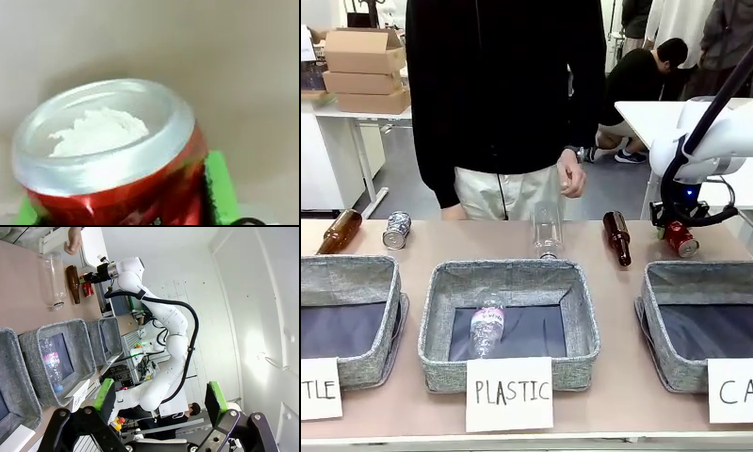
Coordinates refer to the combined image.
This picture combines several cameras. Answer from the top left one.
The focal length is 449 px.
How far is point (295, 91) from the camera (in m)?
0.14
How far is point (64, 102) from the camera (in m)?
0.13
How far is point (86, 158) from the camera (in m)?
0.11
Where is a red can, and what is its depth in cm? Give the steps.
Position in the image: (106, 145)
Endpoints: (36, 205), (200, 205)
Size in the image = 200 - 36 = 164 px
Physical size ~ 4.5 cm
Distance = focal length * physical size / size in the image = 449 * 4.5 / 164 = 12.3 cm
